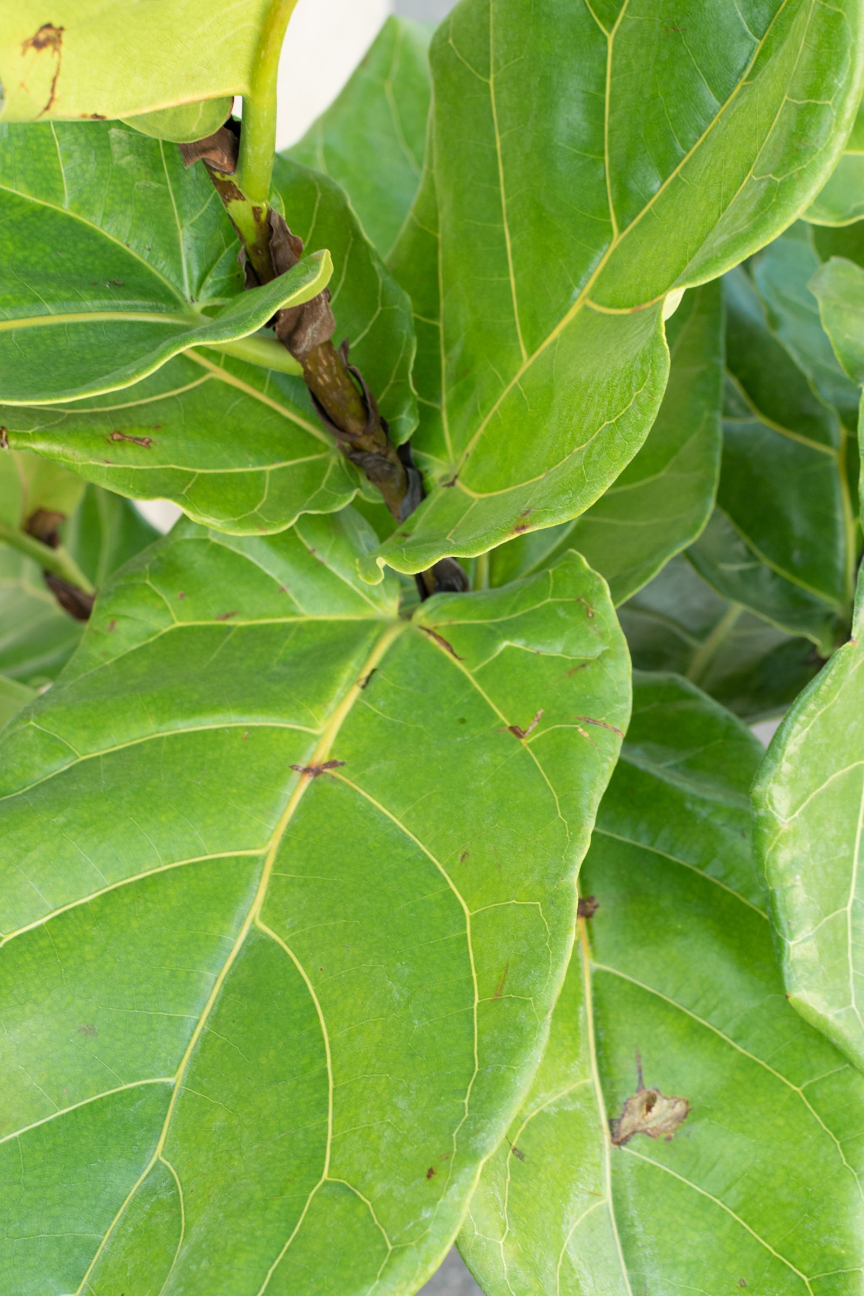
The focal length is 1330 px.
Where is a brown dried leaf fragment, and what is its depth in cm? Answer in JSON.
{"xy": [648, 1113], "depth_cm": 44.0}
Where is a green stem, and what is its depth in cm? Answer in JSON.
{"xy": [259, 353], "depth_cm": 42.1}
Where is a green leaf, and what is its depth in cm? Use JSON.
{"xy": [654, 471], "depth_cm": 54.4}
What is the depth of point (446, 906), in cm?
40.0
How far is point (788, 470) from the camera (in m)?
0.632
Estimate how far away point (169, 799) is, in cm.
42.8
